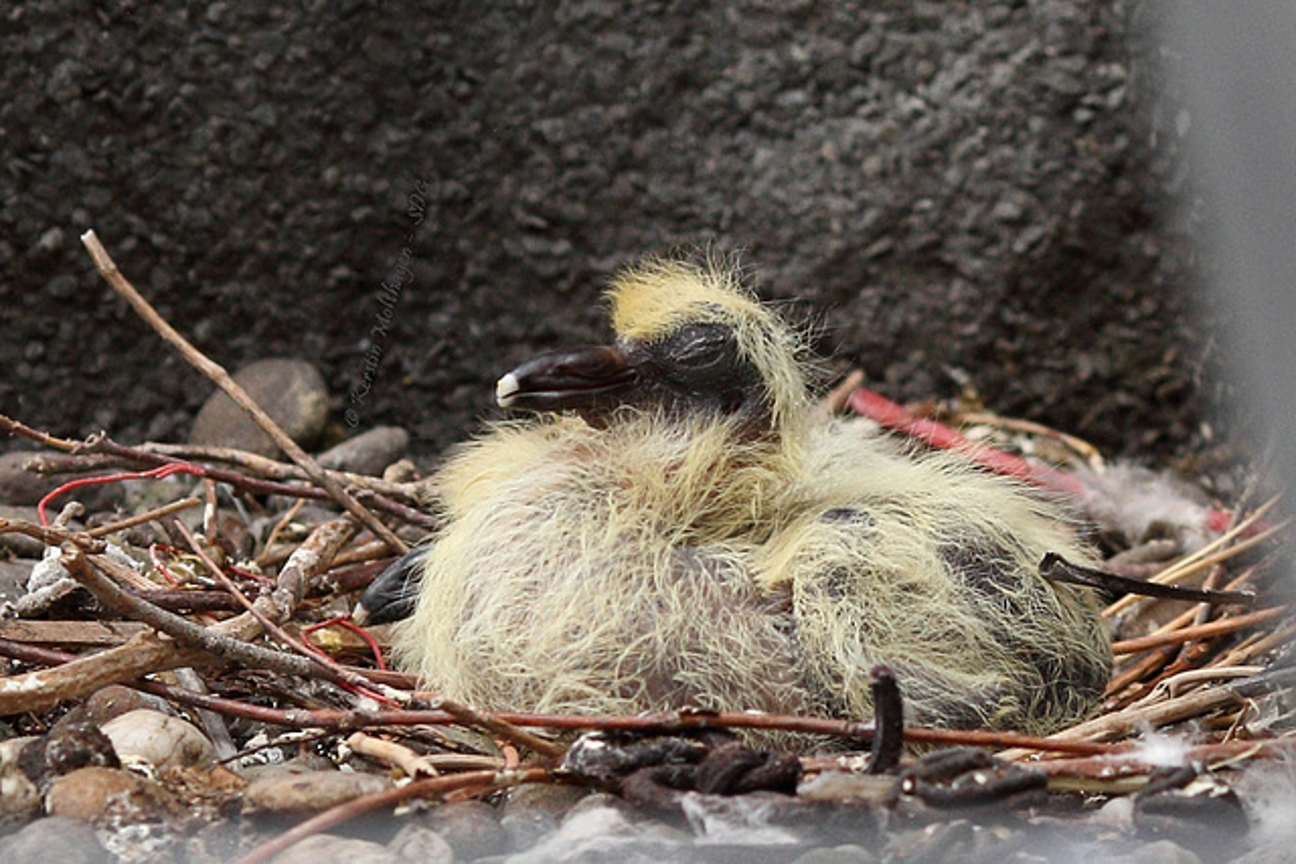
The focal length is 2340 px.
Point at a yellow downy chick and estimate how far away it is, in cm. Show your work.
Position in the image: (738, 541)
Opposite edges: (440, 486), (1096, 614)
Span in the image = √((1096 − 440)² + (614 − 486)²) = 668 px
Actual span ≈ 11.9 cm
Distance = focal length × actual span / span in the image = 2340 × 11.9 / 668 = 41.7 cm
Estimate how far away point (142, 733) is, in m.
0.370
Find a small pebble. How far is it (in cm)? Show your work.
Position in the image: (308, 790)
Opposite edges: (244, 796), (389, 782)
Span in the image = √((389 − 244)² + (796 − 782)²) = 146 px
Actual span ≈ 2.1 cm
Distance = focal length × actual span / span in the image = 2340 × 2.1 / 146 = 33.7 cm
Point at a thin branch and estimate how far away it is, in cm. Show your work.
Position in the image: (231, 389)
Opposite edges: (82, 239), (406, 551)
Span in the image = √((406 − 82)² + (551 − 239)²) = 450 px
Actual span ≈ 8.9 cm
Distance = focal length × actual span / span in the image = 2340 × 8.9 / 450 = 46.3 cm
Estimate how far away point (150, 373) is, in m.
0.563
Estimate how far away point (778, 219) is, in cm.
58.5
